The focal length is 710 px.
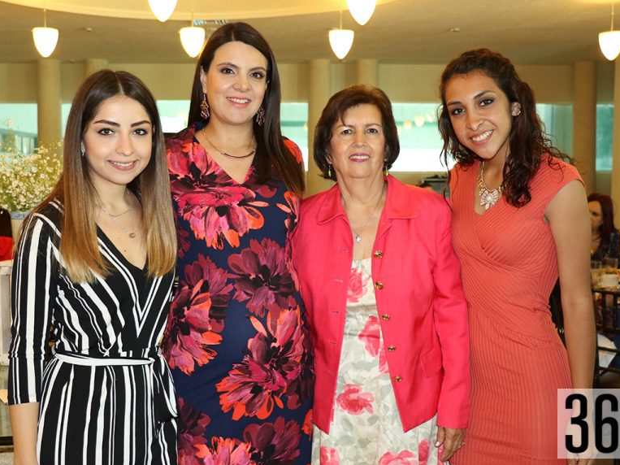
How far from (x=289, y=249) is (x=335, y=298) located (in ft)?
0.75

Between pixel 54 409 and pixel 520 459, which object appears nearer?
pixel 54 409

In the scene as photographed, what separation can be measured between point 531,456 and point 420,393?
1.29 feet

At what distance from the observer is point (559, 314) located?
238 cm

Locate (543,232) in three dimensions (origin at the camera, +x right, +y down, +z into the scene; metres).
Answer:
(0.73, 0.00, 2.23)

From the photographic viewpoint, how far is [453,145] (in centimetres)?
259

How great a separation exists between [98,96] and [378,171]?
0.95 meters

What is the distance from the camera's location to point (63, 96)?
42.9ft

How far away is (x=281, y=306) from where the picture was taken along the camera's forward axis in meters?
2.28

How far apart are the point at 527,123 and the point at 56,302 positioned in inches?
60.8

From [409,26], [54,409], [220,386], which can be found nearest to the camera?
[54,409]

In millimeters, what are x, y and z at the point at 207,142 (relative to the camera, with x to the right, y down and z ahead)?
(-352, -308, 2437)

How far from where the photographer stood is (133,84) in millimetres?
1989

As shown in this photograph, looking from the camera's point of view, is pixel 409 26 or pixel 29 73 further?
pixel 29 73

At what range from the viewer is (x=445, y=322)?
2.34m

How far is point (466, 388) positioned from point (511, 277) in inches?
15.3

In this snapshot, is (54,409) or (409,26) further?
(409,26)

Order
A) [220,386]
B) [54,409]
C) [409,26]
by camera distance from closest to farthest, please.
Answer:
[54,409] → [220,386] → [409,26]

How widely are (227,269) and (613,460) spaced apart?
11.4 feet

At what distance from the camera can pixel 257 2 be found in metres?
8.59

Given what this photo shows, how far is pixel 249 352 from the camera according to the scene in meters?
2.23

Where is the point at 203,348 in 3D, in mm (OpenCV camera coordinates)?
(-329, 358, 2195)

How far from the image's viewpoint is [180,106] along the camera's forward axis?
13.5 m
